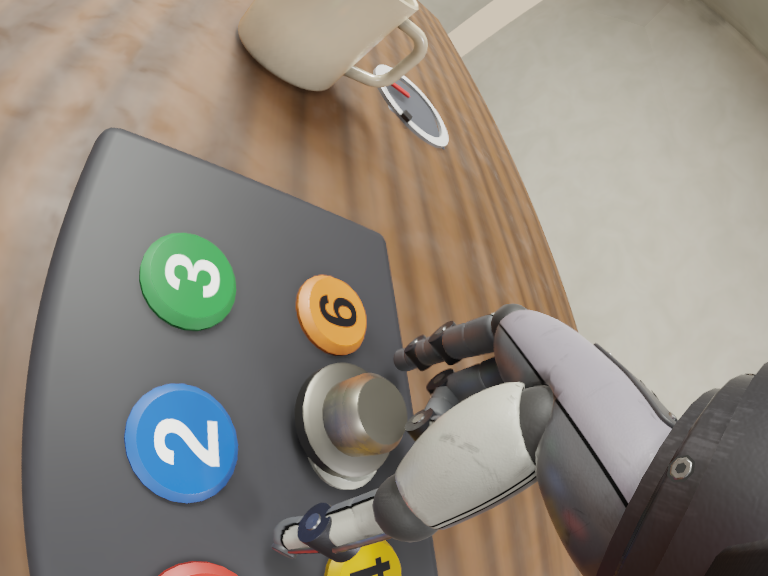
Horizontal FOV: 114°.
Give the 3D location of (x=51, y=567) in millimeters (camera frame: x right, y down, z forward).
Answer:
(-93, 78, 58)

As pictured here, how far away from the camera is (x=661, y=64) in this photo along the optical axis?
2.845 m

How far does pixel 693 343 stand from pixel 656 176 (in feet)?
5.059

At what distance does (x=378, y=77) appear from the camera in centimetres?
28.5

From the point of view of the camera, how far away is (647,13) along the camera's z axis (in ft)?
9.708

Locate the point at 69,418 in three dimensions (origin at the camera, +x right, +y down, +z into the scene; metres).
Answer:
(-0.093, 0.039, 0.083)

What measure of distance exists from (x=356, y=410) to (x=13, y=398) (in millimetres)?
118

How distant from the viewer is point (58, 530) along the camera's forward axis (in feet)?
0.215

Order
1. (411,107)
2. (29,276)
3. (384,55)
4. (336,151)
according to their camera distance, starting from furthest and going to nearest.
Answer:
(384,55) → (411,107) → (336,151) → (29,276)

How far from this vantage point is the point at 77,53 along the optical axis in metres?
0.128

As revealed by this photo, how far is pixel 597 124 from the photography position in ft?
11.012

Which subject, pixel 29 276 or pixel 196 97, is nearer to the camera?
pixel 29 276

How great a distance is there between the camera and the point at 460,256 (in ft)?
1.081

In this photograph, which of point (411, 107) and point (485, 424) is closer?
point (485, 424)

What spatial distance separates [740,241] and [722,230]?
0.192 meters

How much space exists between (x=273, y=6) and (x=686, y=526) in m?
0.298

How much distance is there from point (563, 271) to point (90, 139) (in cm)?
374.5

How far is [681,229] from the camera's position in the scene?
2.612m

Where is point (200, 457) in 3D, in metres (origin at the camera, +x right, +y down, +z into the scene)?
(-0.058, 0.054, 0.105)

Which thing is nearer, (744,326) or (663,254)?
(744,326)

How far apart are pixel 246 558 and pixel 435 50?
82.1 cm

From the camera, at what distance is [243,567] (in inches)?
3.96

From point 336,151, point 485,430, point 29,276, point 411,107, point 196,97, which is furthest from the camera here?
point 411,107
